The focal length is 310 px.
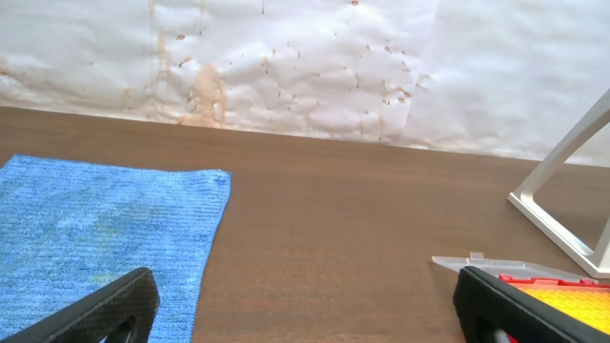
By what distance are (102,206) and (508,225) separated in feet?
1.777

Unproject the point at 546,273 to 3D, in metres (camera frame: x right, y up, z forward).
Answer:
(0.288, -0.118, 0.355)

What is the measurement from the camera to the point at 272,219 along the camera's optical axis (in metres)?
0.387

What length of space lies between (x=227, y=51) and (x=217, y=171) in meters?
0.233

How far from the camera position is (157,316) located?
253 millimetres

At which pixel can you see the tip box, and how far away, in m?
[534, 285], 0.270 m

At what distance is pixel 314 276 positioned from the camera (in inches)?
12.45

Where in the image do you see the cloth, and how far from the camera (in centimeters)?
[95,237], 31.8 centimeters

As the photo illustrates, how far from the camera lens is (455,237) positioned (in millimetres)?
403

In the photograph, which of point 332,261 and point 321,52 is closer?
point 332,261

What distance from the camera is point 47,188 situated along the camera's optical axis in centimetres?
37.4

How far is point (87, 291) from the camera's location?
0.265 m

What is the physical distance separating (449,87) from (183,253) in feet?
1.830

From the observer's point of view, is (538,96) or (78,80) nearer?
(78,80)

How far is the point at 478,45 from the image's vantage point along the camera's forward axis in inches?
22.30

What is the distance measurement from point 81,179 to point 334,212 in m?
0.334

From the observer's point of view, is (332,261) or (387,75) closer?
(332,261)

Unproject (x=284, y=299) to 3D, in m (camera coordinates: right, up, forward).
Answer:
(-0.013, -0.119, 0.288)

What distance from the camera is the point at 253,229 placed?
36.6 centimetres
